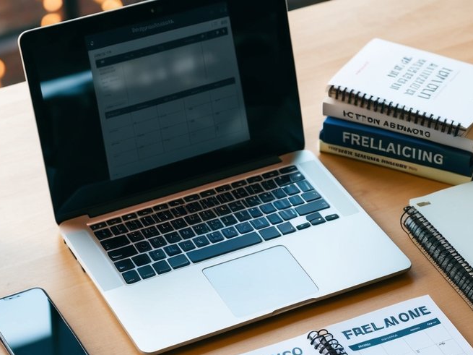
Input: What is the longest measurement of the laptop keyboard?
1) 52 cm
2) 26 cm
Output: 2
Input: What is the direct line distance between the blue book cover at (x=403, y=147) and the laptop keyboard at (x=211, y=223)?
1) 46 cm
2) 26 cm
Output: 2
